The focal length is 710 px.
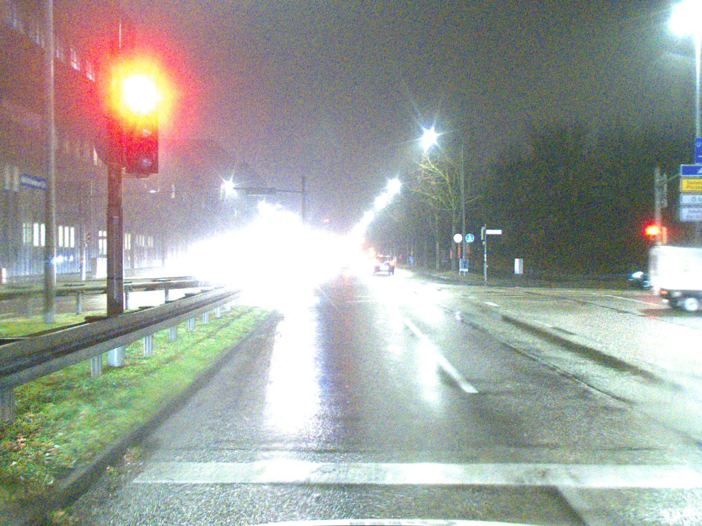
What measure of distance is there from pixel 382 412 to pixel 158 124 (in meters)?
4.27

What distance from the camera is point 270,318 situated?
1621 centimetres

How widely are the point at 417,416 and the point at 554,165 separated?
6628 cm

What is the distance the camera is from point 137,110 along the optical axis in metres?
8.60

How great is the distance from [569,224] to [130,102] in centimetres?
5995

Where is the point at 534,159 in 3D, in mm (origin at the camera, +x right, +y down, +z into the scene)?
(18015, -9696, 69162)

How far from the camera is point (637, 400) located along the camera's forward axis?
778 cm

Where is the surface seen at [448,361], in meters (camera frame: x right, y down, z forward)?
(1.45, 1.40, 10.52)

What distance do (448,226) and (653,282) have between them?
109 feet

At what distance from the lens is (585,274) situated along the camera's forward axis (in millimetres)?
50218

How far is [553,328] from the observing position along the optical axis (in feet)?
49.7

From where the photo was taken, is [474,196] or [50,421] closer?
[50,421]

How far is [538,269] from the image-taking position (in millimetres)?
56495

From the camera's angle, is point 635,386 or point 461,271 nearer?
point 635,386

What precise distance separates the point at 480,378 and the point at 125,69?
19.0 ft

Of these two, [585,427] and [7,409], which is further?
[585,427]

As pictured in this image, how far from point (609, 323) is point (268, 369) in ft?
31.6

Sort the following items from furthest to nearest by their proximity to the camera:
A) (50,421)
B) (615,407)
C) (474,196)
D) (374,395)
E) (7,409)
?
1. (474,196)
2. (374,395)
3. (615,407)
4. (7,409)
5. (50,421)

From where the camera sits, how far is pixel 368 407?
7.45 meters

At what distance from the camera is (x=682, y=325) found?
51.7 feet

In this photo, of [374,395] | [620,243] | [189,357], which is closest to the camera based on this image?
[374,395]

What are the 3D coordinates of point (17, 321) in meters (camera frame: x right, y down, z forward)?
(-6.62, 1.11, 14.22)

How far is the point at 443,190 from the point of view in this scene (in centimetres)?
5260
